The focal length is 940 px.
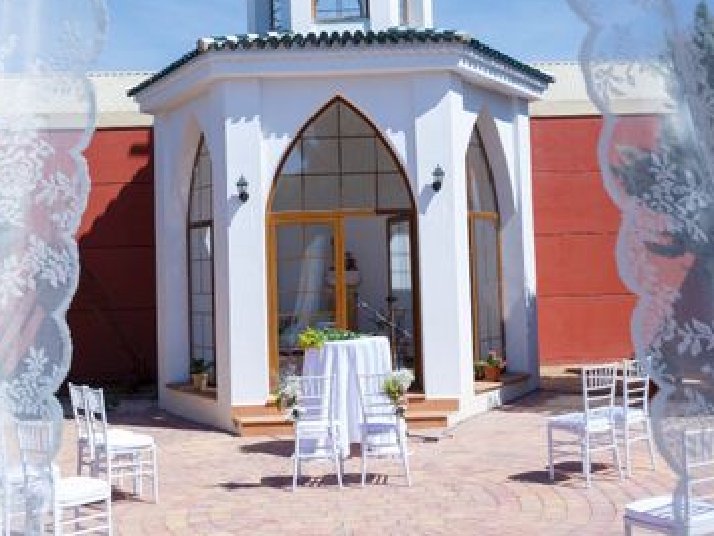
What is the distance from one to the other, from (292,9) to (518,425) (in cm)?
568

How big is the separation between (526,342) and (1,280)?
11.3 metres

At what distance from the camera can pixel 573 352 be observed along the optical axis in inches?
577

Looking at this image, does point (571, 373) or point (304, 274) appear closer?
point (304, 274)

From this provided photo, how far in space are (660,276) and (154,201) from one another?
1206 cm

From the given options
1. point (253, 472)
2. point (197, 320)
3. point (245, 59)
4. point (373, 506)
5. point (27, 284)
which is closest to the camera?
point (27, 284)

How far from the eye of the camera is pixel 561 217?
1470 cm

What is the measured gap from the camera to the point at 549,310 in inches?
576

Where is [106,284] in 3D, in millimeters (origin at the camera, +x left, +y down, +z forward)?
(3903, 247, 14590)

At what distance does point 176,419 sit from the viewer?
37.8 feet

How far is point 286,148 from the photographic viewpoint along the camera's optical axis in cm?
1062

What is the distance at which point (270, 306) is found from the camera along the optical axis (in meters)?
10.8

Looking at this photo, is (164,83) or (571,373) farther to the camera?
(571,373)

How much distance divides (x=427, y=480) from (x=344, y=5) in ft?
21.0

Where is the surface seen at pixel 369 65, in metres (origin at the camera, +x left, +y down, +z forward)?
(-0.14, -2.27, 10.45)

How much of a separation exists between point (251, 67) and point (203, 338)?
372 centimetres

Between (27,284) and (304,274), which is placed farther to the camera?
(304,274)

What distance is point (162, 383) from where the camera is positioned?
12.3 metres

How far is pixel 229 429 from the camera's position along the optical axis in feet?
34.7

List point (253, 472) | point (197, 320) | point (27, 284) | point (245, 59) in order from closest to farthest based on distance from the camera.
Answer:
1. point (27, 284)
2. point (253, 472)
3. point (245, 59)
4. point (197, 320)

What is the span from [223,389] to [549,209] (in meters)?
6.47

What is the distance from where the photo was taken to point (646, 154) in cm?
174

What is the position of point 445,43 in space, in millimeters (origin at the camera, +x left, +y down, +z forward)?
(-991, -2504, 10414)
